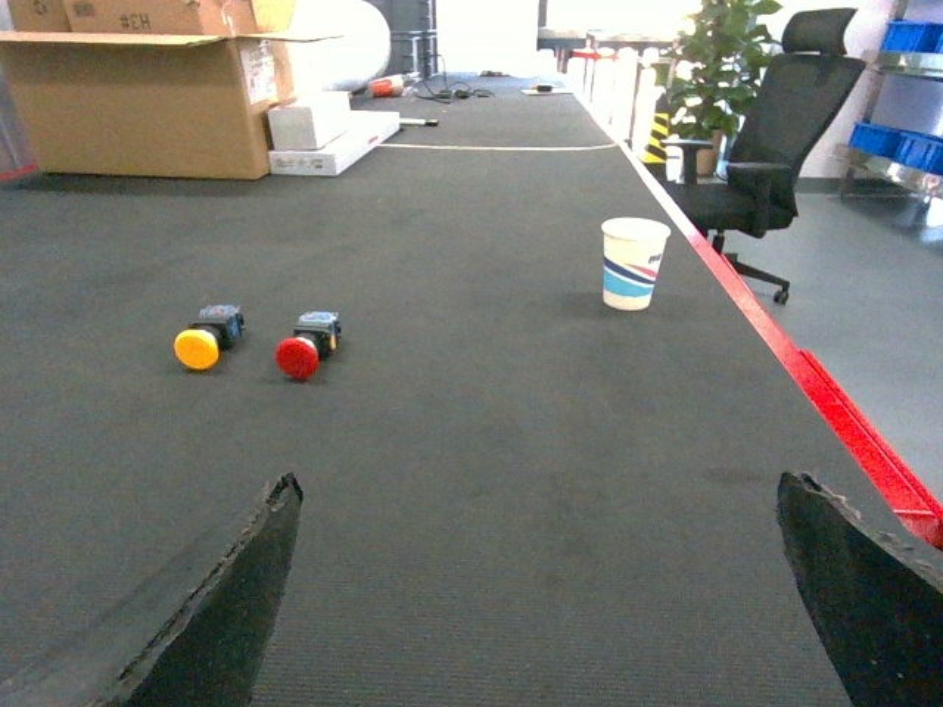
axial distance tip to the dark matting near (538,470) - 26.7 cm
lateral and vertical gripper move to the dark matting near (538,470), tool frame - Right 2.9 cm, down 21.9 cm
